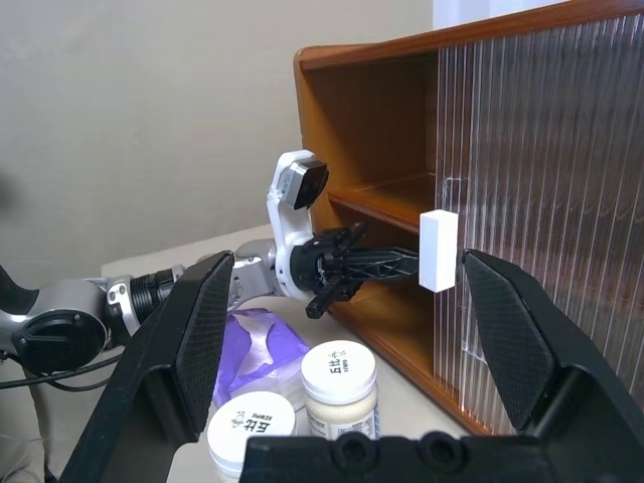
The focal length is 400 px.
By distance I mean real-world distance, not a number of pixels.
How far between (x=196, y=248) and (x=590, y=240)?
2.082ft

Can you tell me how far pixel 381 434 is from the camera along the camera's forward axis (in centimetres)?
33.8

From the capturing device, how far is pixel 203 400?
0.267 ft

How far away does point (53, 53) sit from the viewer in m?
0.882

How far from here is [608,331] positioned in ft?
0.680

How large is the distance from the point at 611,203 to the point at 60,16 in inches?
43.16

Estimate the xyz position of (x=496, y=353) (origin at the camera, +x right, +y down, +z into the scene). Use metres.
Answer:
(0.040, 0.025, 0.089)

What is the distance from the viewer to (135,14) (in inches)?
36.36

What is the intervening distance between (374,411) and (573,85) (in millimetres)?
237

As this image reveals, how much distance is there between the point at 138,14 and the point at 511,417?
111.6 cm

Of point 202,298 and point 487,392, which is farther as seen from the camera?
point 487,392

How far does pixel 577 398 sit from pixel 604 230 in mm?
165

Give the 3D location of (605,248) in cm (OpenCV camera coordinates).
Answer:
(14.5, 0.4, 19.7)

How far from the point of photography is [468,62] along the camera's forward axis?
9.31 inches

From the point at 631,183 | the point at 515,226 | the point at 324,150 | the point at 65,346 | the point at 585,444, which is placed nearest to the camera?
the point at 585,444

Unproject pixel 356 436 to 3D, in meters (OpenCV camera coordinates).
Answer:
(0.006, 0.031, 0.063)

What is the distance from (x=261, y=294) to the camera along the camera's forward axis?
375 millimetres

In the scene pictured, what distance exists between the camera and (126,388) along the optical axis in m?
0.064

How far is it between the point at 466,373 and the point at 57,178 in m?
0.999

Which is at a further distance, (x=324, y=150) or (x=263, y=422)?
(x=324, y=150)

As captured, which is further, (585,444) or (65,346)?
(65,346)

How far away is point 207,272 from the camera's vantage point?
0.093 meters

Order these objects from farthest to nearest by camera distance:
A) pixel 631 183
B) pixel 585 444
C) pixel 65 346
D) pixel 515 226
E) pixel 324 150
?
pixel 324 150 → pixel 65 346 → pixel 515 226 → pixel 631 183 → pixel 585 444
